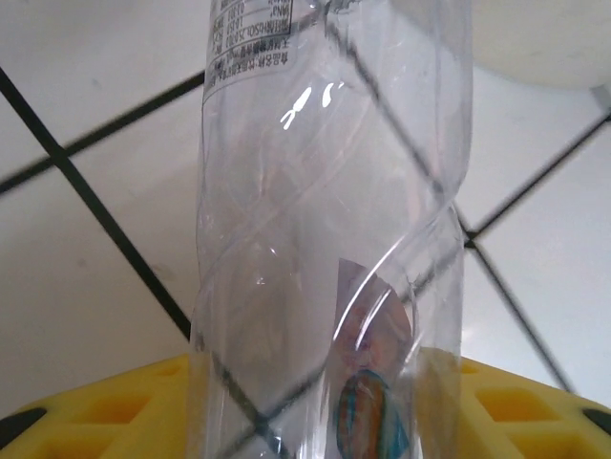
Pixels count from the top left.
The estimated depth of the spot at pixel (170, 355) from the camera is 111 millimeters.
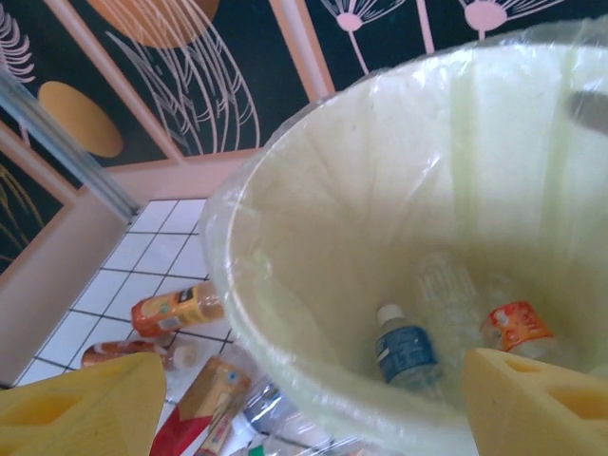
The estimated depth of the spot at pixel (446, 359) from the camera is 367 millimeters.
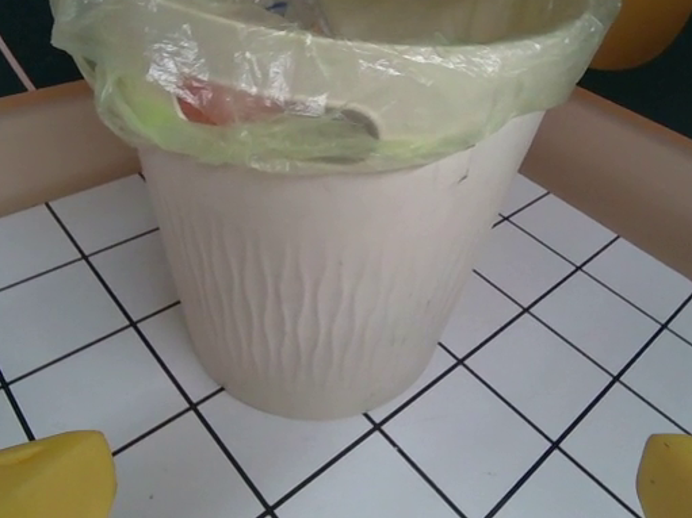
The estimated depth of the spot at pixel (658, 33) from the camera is 561 millimeters.
